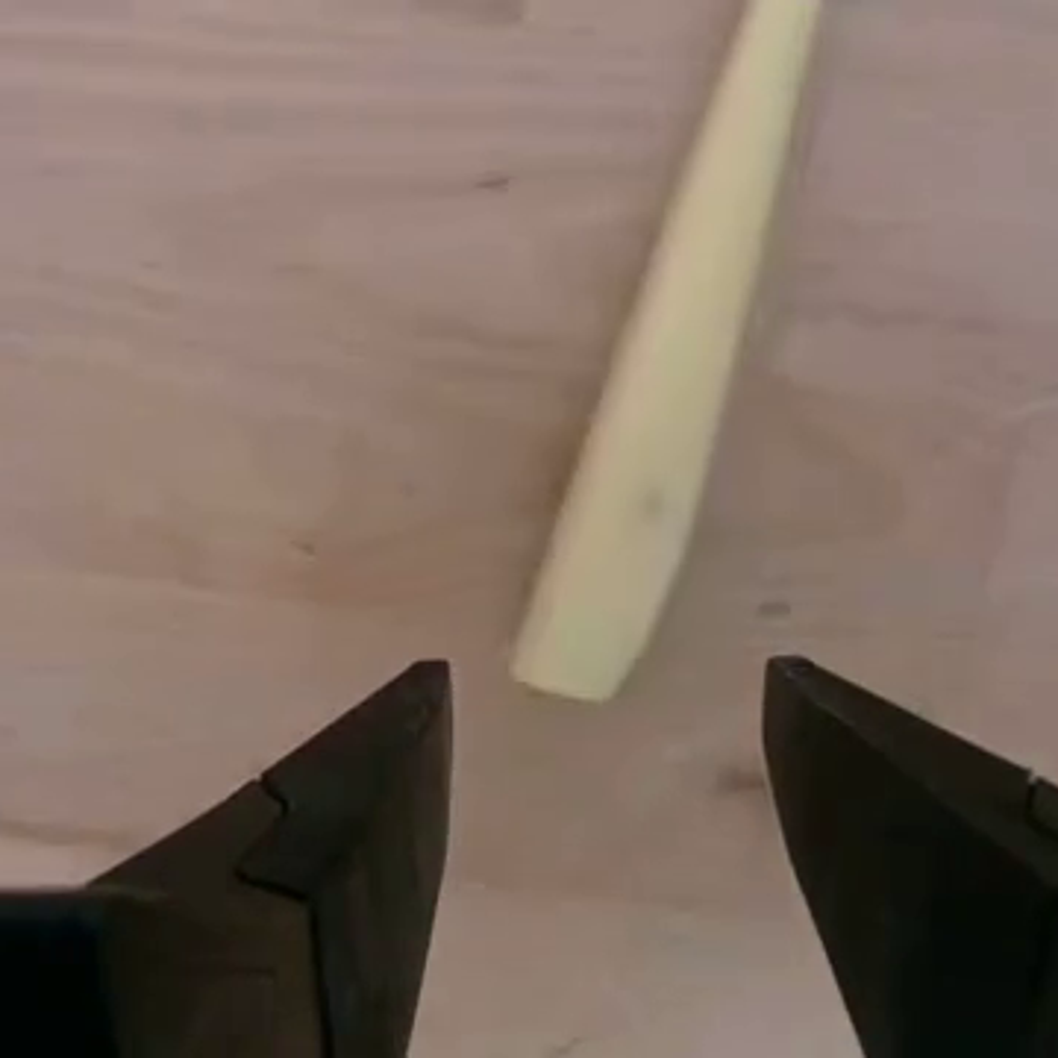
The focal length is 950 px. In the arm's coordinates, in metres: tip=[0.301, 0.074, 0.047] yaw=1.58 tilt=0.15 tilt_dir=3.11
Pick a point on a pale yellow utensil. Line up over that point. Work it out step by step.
Pale yellow utensil: at (630, 512)
Going straight down, the gripper lands at: (575, 588)
Error right in the picture ≈ 0.009 m
Error up in the picture ≈ 0.012 m
Picture right, in the arm's axes = (cos(yaw), sin(yaw)) = (cos(1.58), sin(1.58)) = (-0.009, 1.000)
Picture up, in the arm's axes = (-sin(yaw), cos(yaw)) = (-1.000, -0.009)
Move = error right · picture right + error up · picture up = 0.009 · (-0.009, 1.000) + 0.012 · (-1.000, -0.009) = (-0.012, 0.009) m
Target = tip + move = (0.301, 0.074) + (-0.012, 0.009) = (0.289, 0.083) m
Length of the move = √((-0.012)² + 0.009²) = 0.015 m
Lined up before the move (within 0.02 m)? 0.015 < 0.02, so yes
